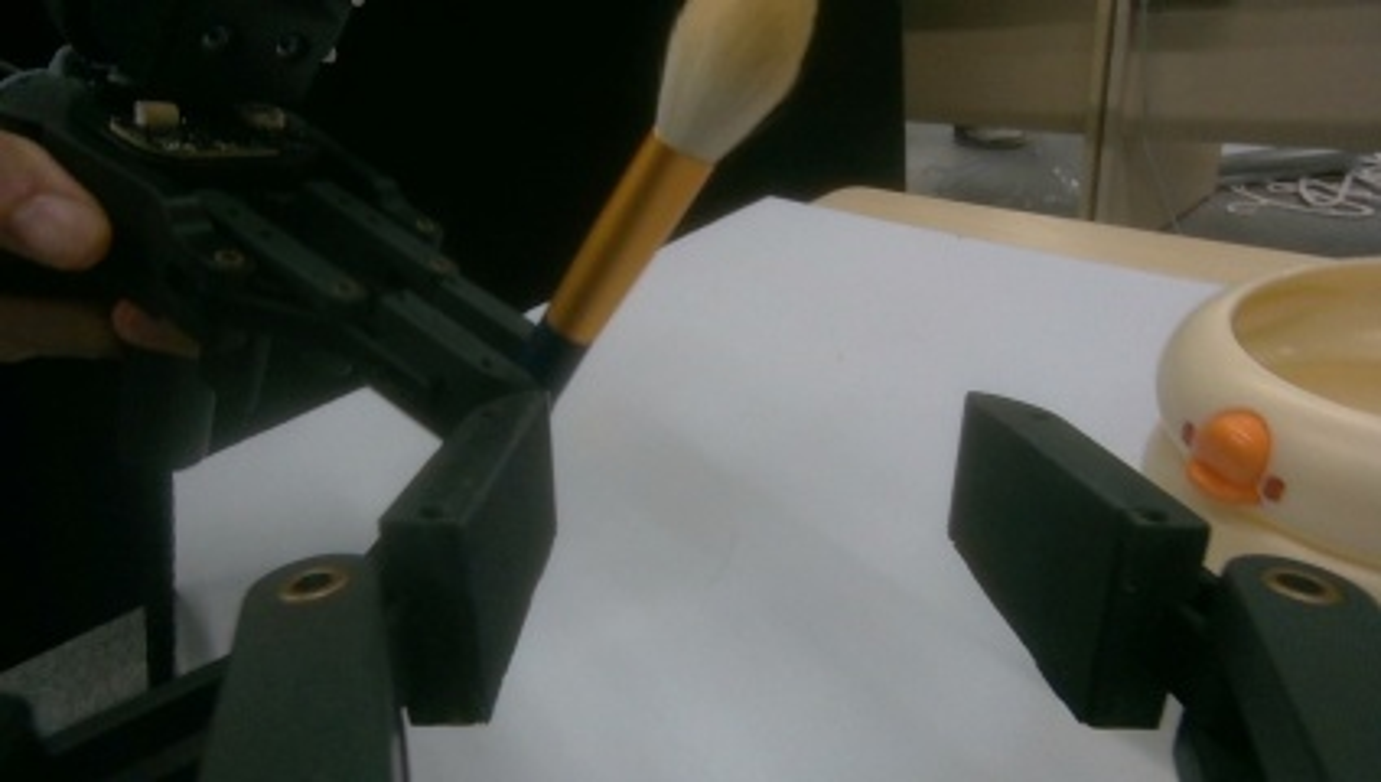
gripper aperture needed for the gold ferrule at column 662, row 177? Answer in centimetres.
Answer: 1.2 cm
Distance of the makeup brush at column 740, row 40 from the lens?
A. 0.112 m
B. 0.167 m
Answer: A
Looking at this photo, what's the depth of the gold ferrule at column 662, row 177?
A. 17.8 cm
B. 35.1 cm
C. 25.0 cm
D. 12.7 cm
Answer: D
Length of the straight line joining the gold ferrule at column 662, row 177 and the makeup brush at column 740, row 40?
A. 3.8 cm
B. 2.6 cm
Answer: B
